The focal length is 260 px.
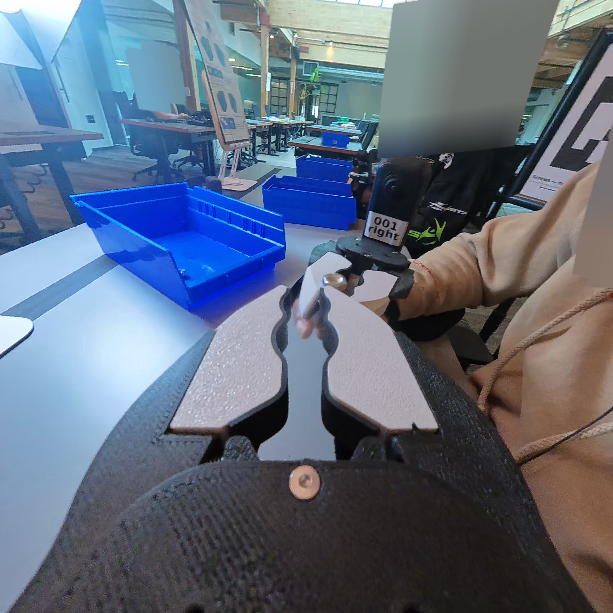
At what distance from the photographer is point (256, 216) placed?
0.484 metres

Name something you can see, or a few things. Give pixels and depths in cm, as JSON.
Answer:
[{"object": "grey table", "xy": [83, 348], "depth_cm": 30.5}, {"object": "blue bin", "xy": [185, 238], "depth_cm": 56.5}]

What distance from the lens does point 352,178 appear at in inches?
36.02

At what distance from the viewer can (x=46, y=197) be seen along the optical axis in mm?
2682

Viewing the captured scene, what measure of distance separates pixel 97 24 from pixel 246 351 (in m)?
6.962

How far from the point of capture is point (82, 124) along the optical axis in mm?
4438

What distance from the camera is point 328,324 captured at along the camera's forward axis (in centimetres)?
10.0

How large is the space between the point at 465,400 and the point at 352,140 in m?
3.917

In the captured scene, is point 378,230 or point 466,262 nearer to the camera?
point 378,230

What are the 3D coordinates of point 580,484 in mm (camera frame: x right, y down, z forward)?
(202, 131, 189)

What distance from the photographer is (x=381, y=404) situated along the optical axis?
0.069 metres

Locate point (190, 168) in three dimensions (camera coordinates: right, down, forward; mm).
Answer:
(-2054, -2438, 4540)

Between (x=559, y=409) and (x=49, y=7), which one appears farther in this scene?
(x=49, y=7)

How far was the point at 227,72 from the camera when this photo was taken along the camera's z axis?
1005 mm

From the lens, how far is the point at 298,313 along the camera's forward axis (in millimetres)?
221

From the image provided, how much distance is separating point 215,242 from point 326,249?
1.320 feet

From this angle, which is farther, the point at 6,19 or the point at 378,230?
the point at 6,19

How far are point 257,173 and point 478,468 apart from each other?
63.09 inches
